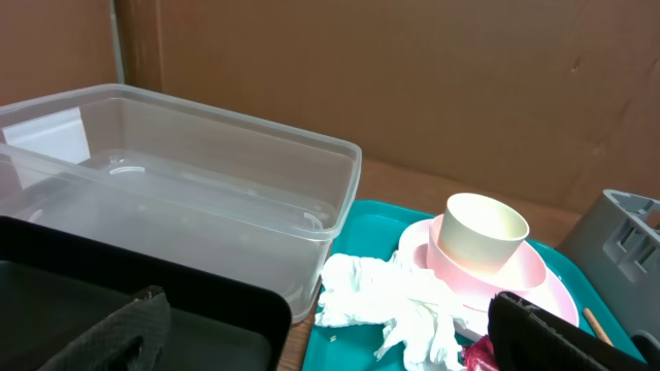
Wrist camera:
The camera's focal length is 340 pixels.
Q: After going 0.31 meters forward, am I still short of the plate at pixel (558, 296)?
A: No.
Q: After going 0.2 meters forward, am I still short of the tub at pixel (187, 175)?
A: Yes.
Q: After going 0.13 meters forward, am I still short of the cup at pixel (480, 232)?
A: Yes.
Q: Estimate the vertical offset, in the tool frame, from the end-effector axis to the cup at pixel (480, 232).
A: Down: 0.091 meters.
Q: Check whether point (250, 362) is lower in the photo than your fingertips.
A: Yes.
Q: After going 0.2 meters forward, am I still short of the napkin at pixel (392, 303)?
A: No.
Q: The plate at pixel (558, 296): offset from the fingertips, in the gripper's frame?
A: Right: 0.244 meters, down: 0.190 meters, forward: 0.198 meters.
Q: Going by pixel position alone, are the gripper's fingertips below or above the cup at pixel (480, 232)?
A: Below.
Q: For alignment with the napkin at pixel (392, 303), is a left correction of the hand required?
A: No.
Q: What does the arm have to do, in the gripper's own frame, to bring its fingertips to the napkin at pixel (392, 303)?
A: Right: 0.050 meters, down: 0.131 meters, forward: 0.130 meters.
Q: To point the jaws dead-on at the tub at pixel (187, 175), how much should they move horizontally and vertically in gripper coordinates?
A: Left: 0.193 meters, down: 0.111 meters.
